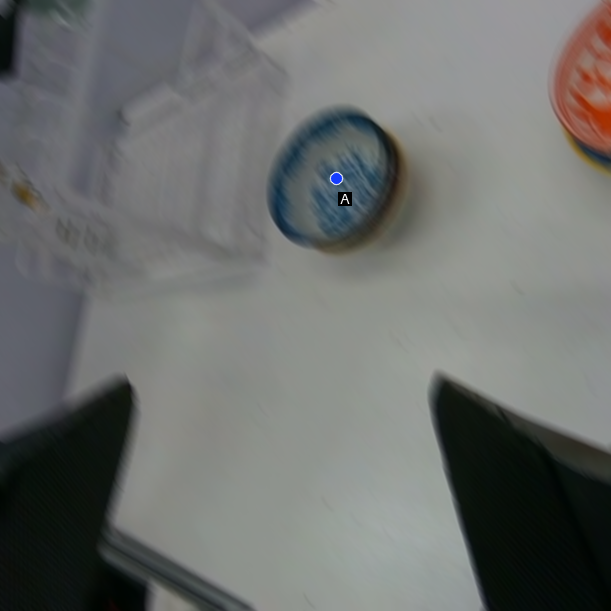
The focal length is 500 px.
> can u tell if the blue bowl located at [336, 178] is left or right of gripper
right
